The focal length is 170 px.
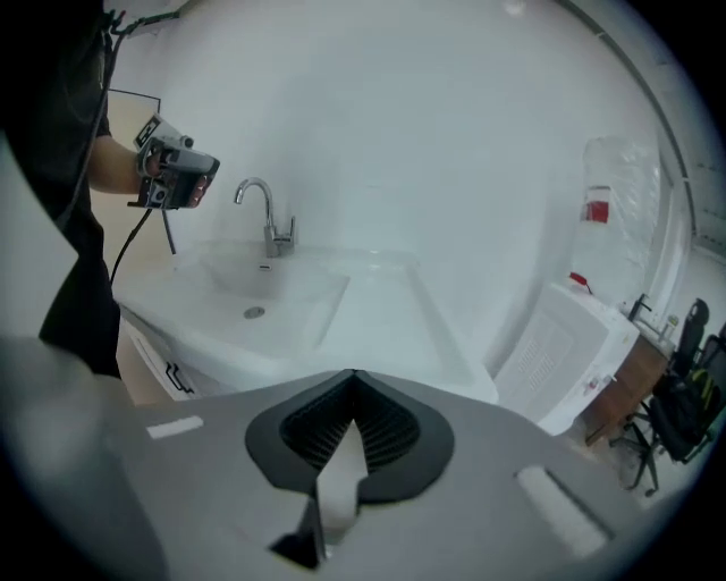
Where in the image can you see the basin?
[285,300]

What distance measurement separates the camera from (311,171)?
0.511 meters

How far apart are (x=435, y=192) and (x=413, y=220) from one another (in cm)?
11.8

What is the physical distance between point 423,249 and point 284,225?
20.24 inches

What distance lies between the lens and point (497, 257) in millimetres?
536

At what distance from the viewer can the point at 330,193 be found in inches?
21.03

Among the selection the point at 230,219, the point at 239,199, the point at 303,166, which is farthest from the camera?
the point at 230,219

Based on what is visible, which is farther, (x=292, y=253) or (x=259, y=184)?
(x=292, y=253)

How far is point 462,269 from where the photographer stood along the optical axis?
22.69 inches

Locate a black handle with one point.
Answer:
(174, 375)

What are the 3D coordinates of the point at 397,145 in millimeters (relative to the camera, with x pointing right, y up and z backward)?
(125, 445, -447)

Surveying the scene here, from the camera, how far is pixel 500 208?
0.468 m

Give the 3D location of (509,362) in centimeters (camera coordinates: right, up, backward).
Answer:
(77.8, -39.3, -66.5)

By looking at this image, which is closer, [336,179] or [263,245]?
[336,179]

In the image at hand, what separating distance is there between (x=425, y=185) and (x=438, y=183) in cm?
4.3

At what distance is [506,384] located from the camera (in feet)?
2.295

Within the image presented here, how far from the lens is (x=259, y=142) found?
0.474 m

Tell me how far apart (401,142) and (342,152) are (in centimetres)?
19.2

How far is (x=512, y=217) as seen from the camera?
0.472 metres
